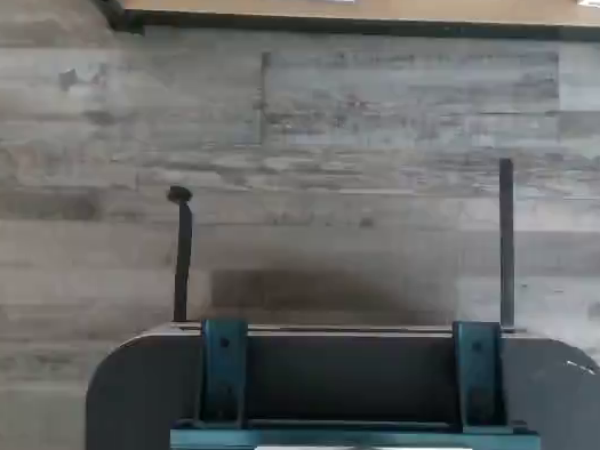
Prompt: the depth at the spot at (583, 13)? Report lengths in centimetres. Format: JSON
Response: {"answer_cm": 92.2}

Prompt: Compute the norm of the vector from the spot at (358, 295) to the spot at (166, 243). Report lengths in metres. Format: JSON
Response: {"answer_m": 0.286}

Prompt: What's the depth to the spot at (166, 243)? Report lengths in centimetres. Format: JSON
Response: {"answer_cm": 99.1}

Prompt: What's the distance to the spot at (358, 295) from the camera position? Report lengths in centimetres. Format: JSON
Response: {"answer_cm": 98.2}

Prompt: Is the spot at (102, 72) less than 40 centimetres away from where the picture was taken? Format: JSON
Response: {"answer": false}

